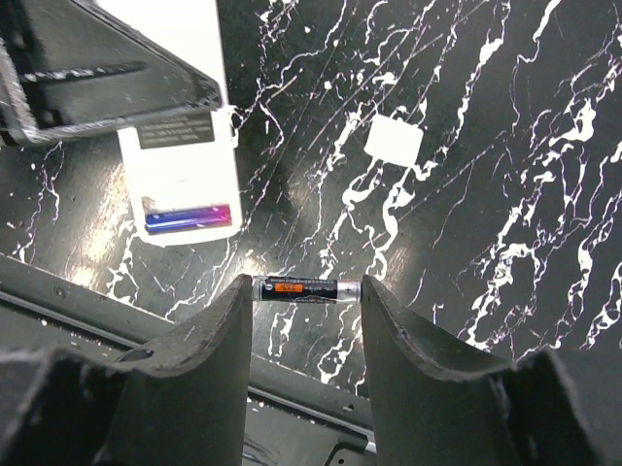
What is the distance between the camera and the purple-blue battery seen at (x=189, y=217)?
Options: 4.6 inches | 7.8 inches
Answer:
7.8 inches
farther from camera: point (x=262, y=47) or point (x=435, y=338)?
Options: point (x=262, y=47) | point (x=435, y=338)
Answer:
point (x=262, y=47)
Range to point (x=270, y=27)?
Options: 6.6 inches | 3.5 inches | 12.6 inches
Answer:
12.6 inches
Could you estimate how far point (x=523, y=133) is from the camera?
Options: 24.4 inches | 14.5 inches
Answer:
14.5 inches
